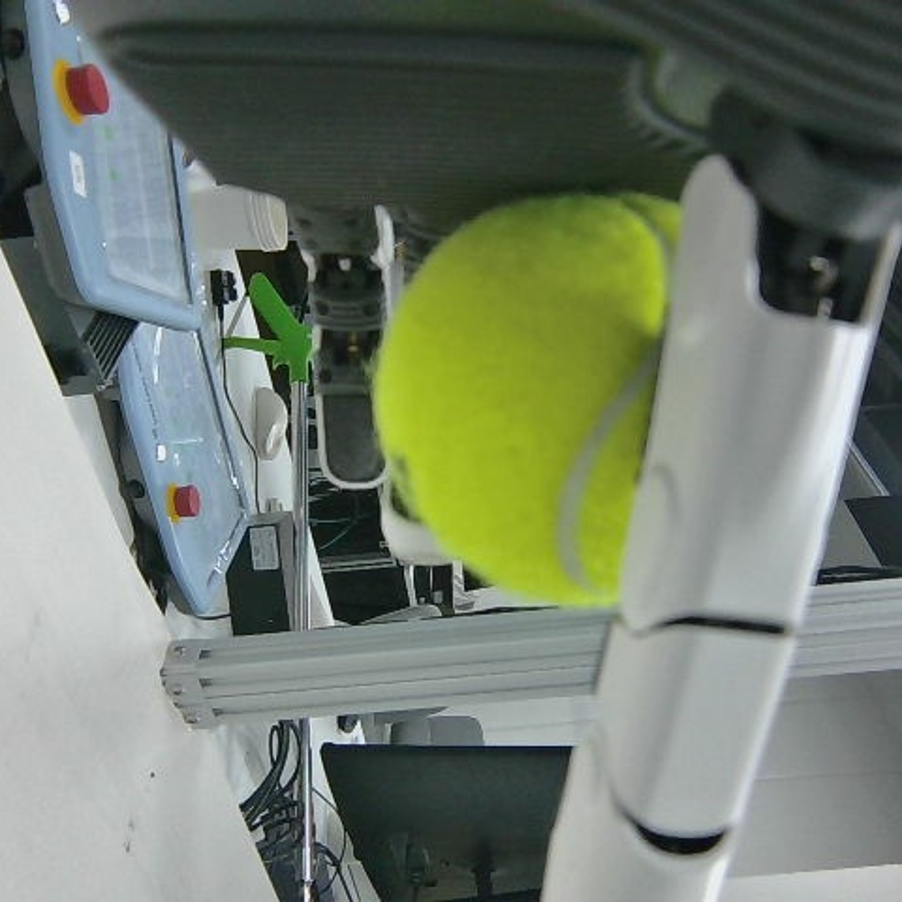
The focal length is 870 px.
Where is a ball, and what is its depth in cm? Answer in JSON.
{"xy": [530, 393], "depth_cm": 9.9}
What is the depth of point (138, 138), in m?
0.633
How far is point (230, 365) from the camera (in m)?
1.115
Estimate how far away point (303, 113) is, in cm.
8.3
